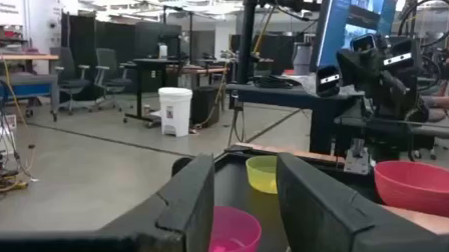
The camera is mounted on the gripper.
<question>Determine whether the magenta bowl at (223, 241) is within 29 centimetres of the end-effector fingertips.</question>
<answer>no</answer>
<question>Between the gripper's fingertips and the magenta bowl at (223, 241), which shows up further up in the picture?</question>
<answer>the gripper's fingertips</answer>
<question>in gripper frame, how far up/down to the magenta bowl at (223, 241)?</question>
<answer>down 28.5 centimetres</answer>
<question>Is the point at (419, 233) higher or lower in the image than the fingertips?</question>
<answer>lower</answer>
